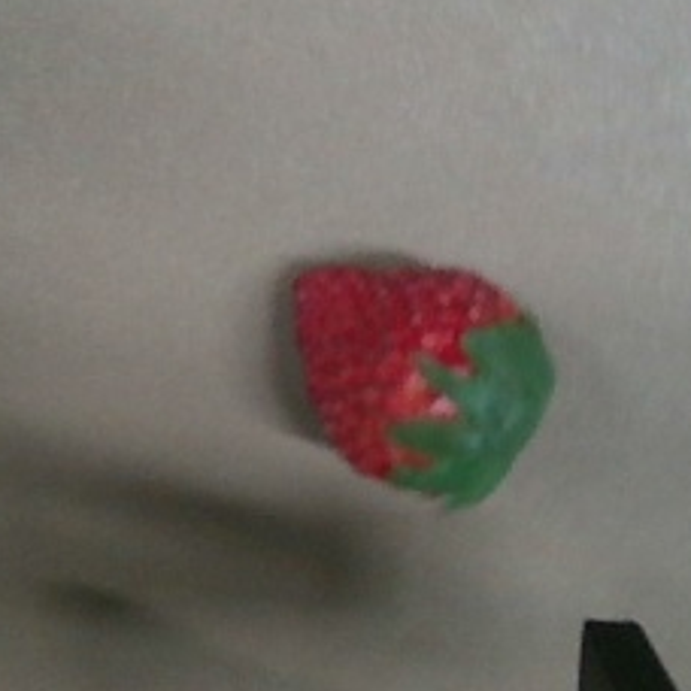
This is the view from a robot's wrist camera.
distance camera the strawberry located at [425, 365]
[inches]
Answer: about 5.9 in
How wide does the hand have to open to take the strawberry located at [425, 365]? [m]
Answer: about 0.032 m
